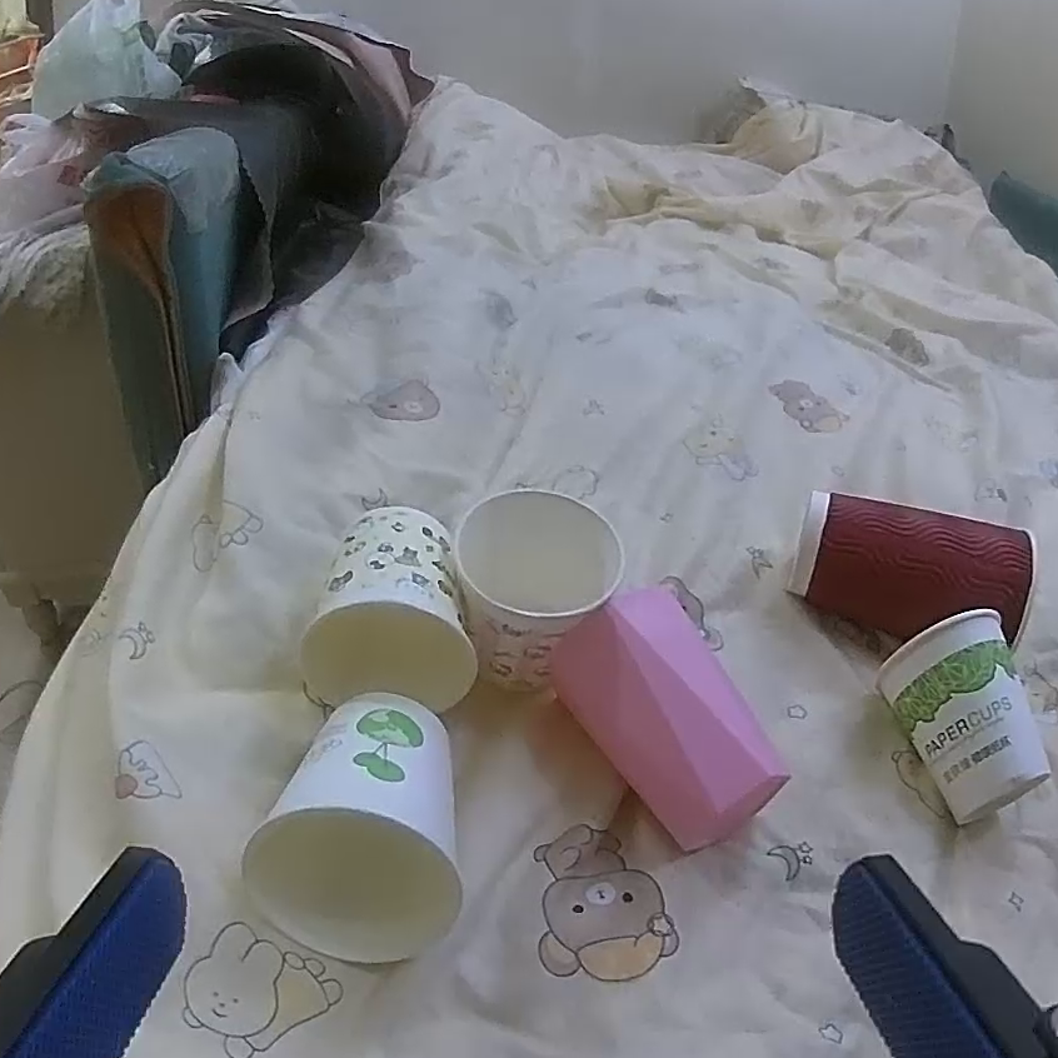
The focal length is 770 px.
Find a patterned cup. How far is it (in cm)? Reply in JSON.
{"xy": [539, 555], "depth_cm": 31.8}
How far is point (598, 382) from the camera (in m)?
0.56
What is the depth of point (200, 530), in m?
0.35
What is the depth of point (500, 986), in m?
0.25
